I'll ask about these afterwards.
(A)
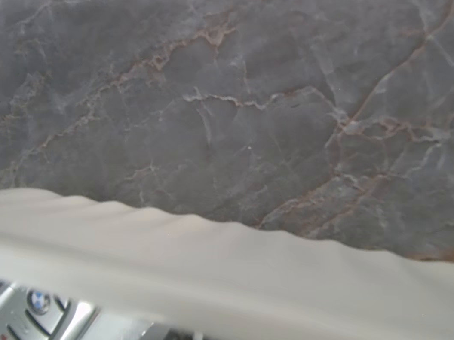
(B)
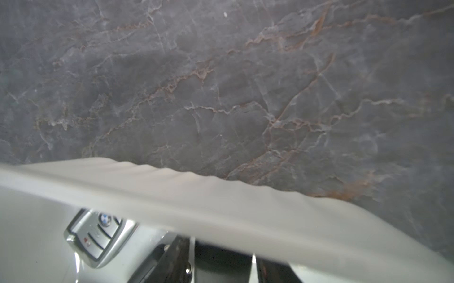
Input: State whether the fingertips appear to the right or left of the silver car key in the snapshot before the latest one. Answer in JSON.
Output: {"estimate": "right"}
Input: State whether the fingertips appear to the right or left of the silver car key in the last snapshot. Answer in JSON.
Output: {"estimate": "right"}
